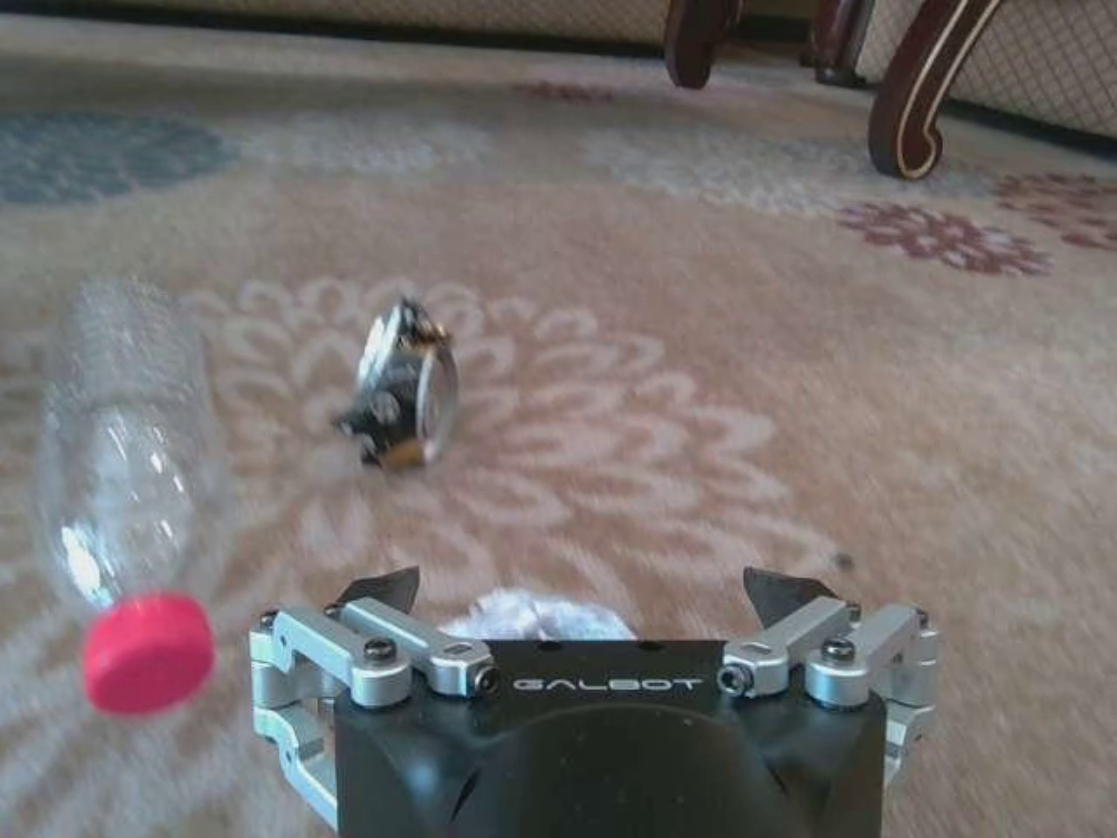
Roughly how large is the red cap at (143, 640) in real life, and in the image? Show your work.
Actual size ~ 3.1 cm
Endpoints: (135, 600), (159, 709)
Size in pixels = sqrt((159 - 135)**2 + (709 - 600)**2) = 112 px
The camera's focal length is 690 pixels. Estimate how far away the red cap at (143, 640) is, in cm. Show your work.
Distance = focal length * actual size / size in pixels = 690 * 3.1 / 112 = 19.1 cm
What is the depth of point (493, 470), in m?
0.321
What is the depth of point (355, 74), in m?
1.230
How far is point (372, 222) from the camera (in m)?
0.587
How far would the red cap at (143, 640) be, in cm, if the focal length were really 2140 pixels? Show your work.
Distance = focal length * actual size / size in pixels = 2140 * 3.1 / 112 = 59.2 cm
